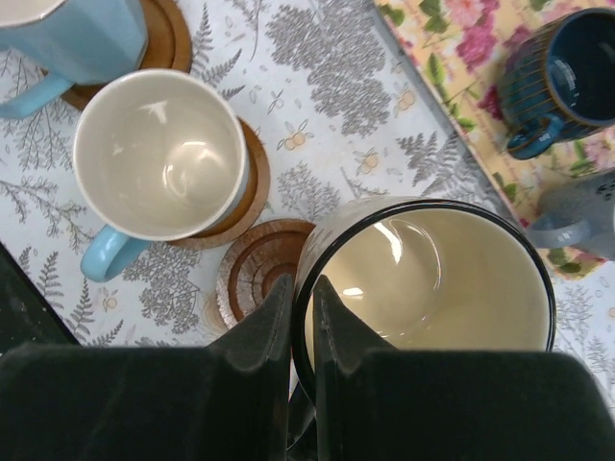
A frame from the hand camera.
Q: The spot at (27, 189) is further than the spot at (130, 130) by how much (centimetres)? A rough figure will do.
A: Depth difference is 7 centimetres.
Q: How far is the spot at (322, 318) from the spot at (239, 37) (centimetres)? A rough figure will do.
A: Around 27 centimetres, point to point.
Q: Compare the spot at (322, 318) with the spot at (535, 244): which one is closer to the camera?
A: The spot at (322, 318), it seems.
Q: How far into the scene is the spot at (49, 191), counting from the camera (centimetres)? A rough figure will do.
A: 28 centimetres.
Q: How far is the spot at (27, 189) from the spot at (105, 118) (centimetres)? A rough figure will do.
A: roughly 15 centimetres
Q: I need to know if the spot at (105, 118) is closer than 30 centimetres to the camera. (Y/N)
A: Y
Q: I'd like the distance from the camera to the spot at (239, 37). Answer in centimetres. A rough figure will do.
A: Around 29 centimetres.
